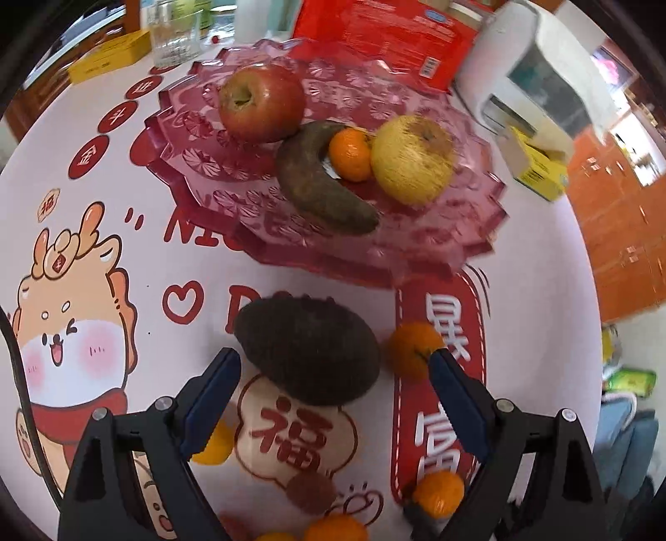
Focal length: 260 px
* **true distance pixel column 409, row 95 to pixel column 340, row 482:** 351 millimeters.
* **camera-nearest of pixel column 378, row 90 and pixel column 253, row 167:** Pixel column 253, row 167.
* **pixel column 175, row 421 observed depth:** 61 millimeters.
